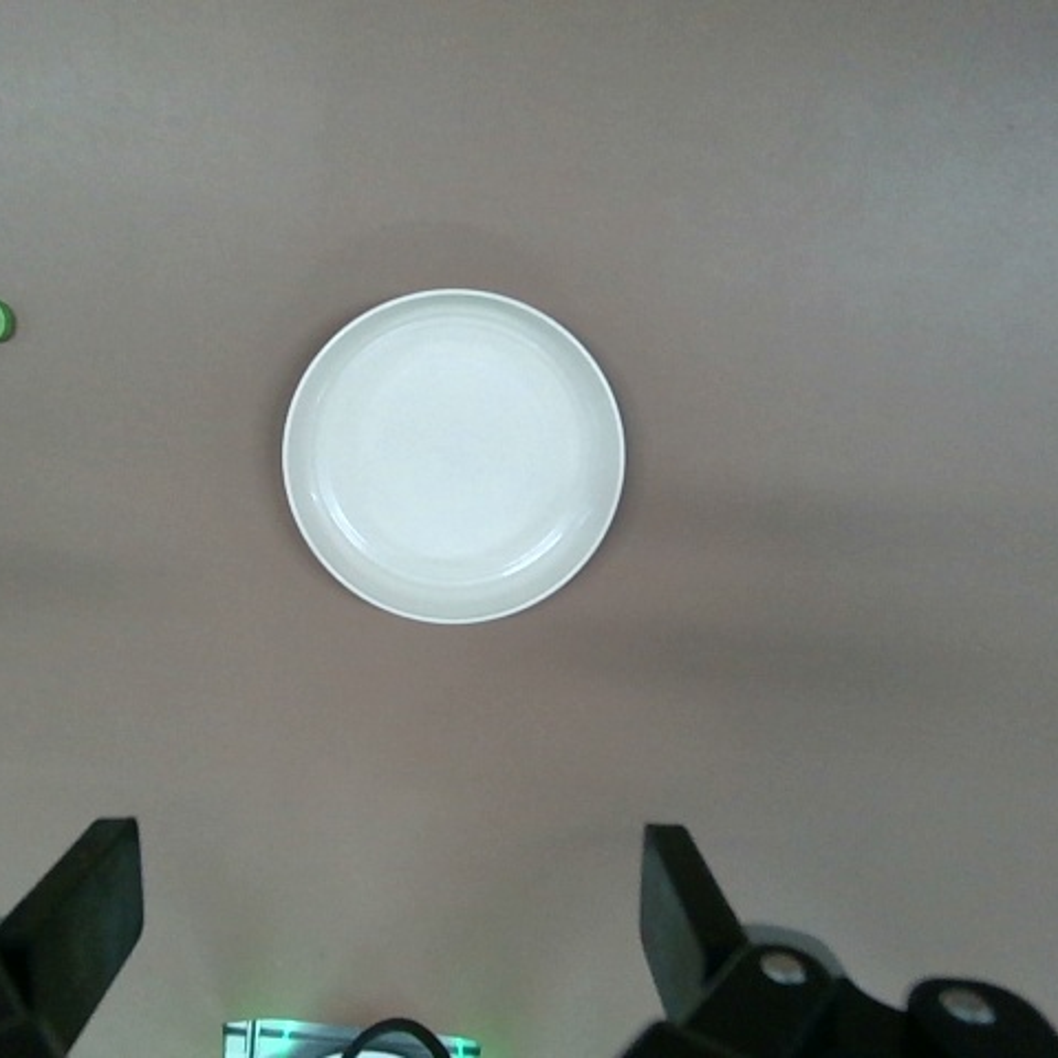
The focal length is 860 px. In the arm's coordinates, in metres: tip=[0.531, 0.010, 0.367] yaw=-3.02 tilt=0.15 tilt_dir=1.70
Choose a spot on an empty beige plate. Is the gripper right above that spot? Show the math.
Empty beige plate: at (455, 459)
Where the gripper would land: (430, 470)
Error right in the picture ~ 0.015 m
Error up in the picture ~ 0.007 m
Picture right, in the arm's axes = (cos(yaw), sin(yaw)) = (cos(-3.02), sin(-3.02)) = (-0.993, -0.121)
Picture up, in the arm's axes = (-sin(yaw), cos(yaw)) = (0.121, -0.993)
Move = error right * picture right + error up * picture up = 0.015 * (-0.993, -0.121) + 0.007 * (0.121, -0.993) = (-0.014, -0.009) m
Target = tip + move = (0.531, 0.010) + (-0.014, -0.009) = (0.517, 0.001) m
Distance to move = sqrt((-0.014)**2 + (-0.009)**2) = 0.017 m
Lined up (within 0.02 m)? 0.017 < 0.02, so yes
